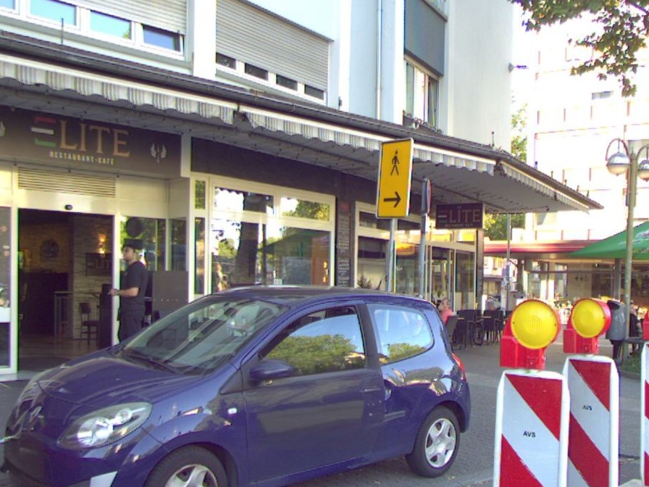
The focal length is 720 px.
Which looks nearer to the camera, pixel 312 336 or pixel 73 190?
pixel 312 336

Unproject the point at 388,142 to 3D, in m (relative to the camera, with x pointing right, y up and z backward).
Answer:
(0.77, 1.16, -8.76)

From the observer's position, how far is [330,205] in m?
13.6

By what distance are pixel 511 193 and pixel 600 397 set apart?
9.24 meters

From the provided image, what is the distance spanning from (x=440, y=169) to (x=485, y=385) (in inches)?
204

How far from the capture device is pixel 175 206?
11280mm

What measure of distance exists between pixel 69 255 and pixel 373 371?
498 inches

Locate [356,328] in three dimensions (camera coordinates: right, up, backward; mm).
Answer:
(249, -634, -5499)

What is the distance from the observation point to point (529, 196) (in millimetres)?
18674

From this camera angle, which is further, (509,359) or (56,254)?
(56,254)

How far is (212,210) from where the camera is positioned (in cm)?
1122

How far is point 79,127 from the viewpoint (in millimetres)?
9832

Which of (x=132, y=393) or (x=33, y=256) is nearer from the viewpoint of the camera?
(x=132, y=393)

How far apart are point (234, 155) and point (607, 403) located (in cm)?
655

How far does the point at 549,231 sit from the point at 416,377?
30789mm

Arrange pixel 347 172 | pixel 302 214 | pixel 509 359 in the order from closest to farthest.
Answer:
pixel 509 359 < pixel 302 214 < pixel 347 172

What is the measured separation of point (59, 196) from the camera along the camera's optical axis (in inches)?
408

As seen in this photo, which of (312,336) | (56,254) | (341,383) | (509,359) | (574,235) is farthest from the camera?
(574,235)

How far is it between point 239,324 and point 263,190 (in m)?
7.36

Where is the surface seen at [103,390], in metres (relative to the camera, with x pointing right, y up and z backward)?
(-1.33, -0.85, -4.28)

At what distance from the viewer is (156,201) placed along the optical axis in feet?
37.3

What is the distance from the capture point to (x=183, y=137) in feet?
35.8

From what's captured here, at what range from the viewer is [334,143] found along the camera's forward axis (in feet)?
38.2
